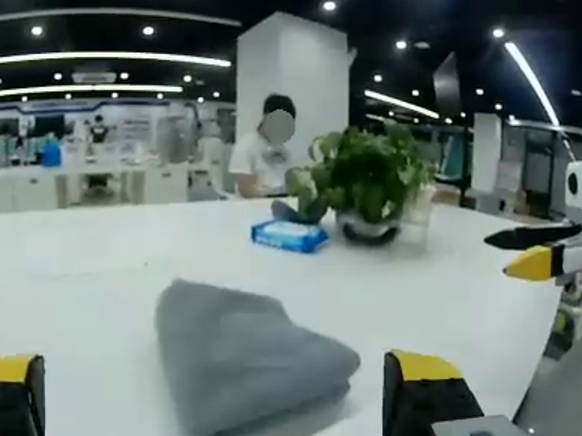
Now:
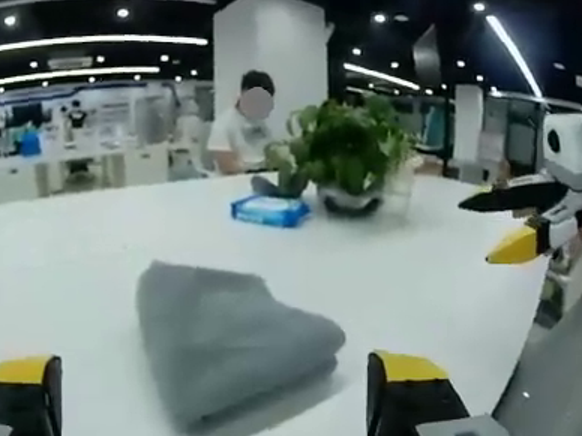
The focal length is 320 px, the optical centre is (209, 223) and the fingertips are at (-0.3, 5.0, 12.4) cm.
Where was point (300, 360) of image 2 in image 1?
[315, 382]
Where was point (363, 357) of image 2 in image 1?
[379, 359]
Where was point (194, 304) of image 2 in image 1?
[213, 323]
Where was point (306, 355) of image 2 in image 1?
[322, 378]
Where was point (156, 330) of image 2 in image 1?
[175, 347]
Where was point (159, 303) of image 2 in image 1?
[179, 320]
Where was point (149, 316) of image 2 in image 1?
[168, 333]
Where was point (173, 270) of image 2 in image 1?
[194, 288]
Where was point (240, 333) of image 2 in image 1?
[258, 353]
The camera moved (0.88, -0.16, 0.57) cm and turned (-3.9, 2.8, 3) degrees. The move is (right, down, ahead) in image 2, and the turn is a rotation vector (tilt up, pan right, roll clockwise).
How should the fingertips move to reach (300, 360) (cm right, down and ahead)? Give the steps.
In image 1: (315, 382)
Lens distortion: too large to triangulate
Depth ≈ 24.6 cm
Right of the camera ≈ 7.8 cm
Down from the camera ≈ 11.7 cm
From the fingertips = (right, down, depth) − fingertips = (7.8, 11.7, 24.6) − (-0.3, 5.0, 12.4) = (8.1, 6.7, 12.2) cm
Between the fingers? no
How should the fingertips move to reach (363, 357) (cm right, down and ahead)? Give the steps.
In image 1: (379, 359)
Lens distortion: too large to triangulate
Depth ≈ 28.5 cm
Right of the camera ≈ 16.2 cm
Down from the camera ≈ 14.0 cm
From the fingertips = (right, down, depth) − fingertips = (16.2, 14.0, 28.5) − (-0.3, 5.0, 12.4) = (16.5, 9.0, 16.1) cm
Between the fingers? no
